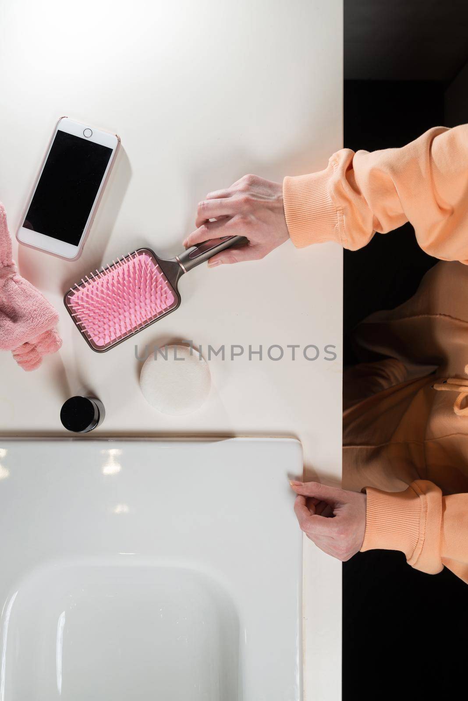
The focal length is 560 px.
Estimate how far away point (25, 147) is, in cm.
62.0
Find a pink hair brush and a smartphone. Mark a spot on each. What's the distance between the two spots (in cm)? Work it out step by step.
Pink hair brush: pixel (134, 292), depth ≈ 60.0 cm
Smartphone: pixel (68, 189), depth ≈ 60.9 cm
Gap across the image ≈ 13.6 cm
Depth gap = 60.9 − 60.0 = 0.9 cm
Straight-line distance = √(gap across the image² + depth gap²) = √(13.6² + 0.9²) = 13.6 cm
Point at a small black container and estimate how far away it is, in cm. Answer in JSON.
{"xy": [82, 413], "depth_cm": 58.7}
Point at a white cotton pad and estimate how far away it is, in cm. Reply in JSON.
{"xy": [175, 380], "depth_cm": 61.0}
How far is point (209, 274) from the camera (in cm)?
61.7
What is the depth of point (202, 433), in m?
0.63
